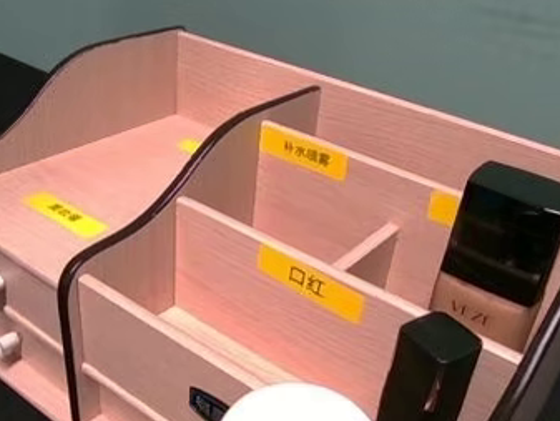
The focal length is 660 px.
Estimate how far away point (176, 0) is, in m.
0.576
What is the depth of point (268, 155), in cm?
32.7
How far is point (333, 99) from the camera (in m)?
0.353
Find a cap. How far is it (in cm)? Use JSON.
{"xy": [514, 217], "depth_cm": 23.0}
